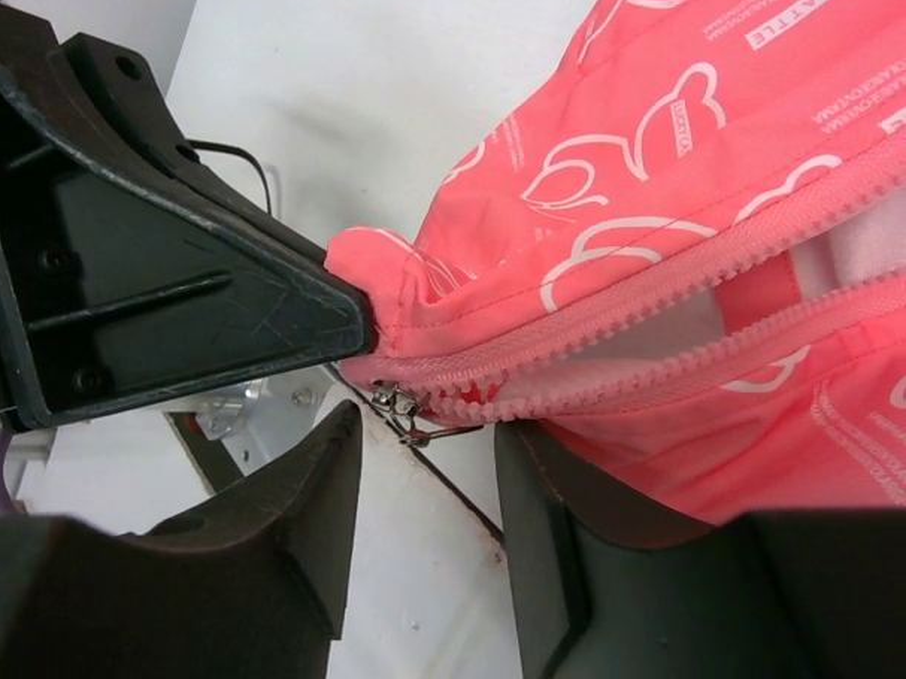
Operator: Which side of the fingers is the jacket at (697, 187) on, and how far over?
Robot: Close to 6.0 centimetres right.
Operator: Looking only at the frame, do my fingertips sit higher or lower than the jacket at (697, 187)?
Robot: The fingertips are lower in the frame.
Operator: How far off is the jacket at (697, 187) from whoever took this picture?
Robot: Its depth is about 12.8 centimetres.
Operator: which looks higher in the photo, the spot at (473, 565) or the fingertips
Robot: In the photo, the fingertips appear higher than the spot at (473, 565).
